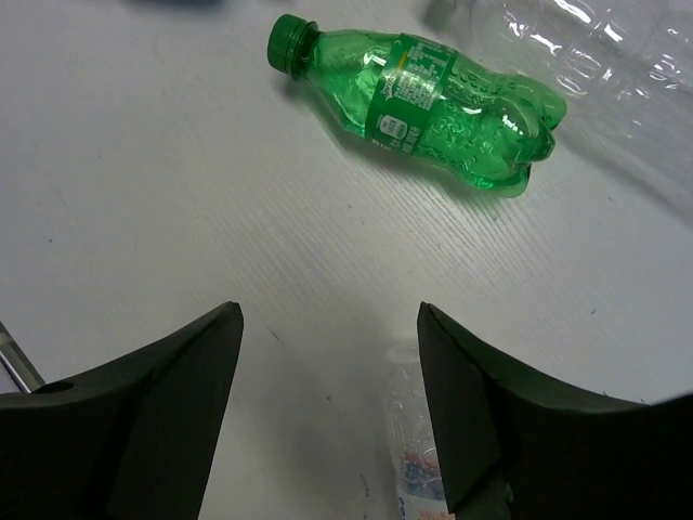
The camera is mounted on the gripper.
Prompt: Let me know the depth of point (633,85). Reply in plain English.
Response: Approximately 24.6 cm.

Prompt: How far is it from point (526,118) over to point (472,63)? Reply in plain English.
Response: Best guess: 3.9 cm.

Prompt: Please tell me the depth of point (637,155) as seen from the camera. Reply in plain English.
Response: It's about 24.8 cm away.

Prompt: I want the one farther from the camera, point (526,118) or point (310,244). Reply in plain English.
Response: I'd go with point (310,244).

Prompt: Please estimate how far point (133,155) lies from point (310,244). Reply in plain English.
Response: I'd say 13.5 cm.

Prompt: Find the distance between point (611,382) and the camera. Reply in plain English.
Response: About 25.4 cm.

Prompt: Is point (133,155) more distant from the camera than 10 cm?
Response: Yes

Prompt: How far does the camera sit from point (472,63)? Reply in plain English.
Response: Depth: 21.1 cm.

